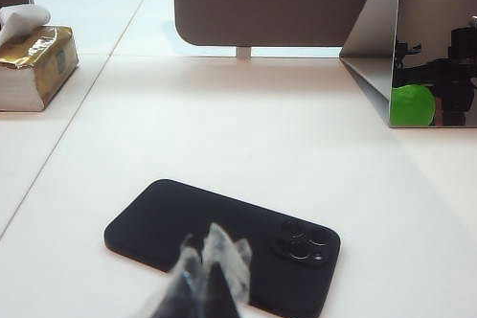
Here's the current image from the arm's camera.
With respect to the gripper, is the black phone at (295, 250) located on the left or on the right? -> Right.
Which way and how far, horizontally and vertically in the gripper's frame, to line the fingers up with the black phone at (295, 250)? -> Right 4.3 cm and down 15.8 cm.
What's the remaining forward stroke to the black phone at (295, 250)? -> 15.2 cm.
